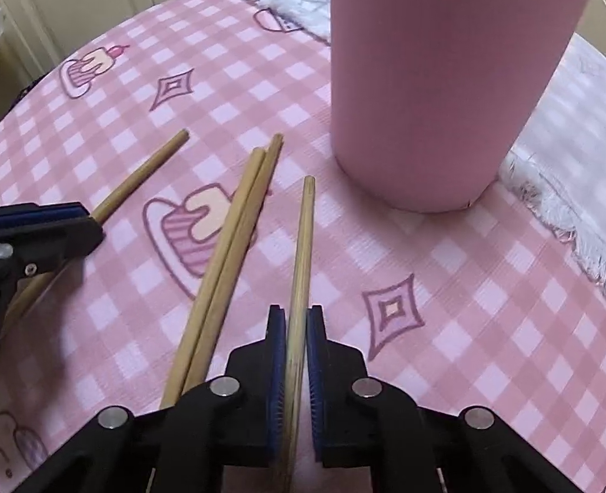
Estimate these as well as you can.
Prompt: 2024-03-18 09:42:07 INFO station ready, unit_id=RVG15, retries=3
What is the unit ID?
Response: The unit ID is RVG15.

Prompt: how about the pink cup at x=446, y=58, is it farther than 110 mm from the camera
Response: No.

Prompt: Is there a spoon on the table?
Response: No, there isn't.

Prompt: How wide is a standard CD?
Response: About 12 centimetres.

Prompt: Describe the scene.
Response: Several thin wooden sticks lie on a pink and white checked tablecloth printed with cakes and diamond shapes. A pink container stands behind them, with white fringed fabric nearby. Dark gripper jaws reach in from the bottom, and another dark tool is at the left edge.

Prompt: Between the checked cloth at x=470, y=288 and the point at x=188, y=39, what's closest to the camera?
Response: The checked cloth at x=470, y=288.

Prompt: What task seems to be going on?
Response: The gripper seems to be picking up thin wooden sticks, perhaps to put them in the pink container.

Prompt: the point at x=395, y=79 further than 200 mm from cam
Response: No.

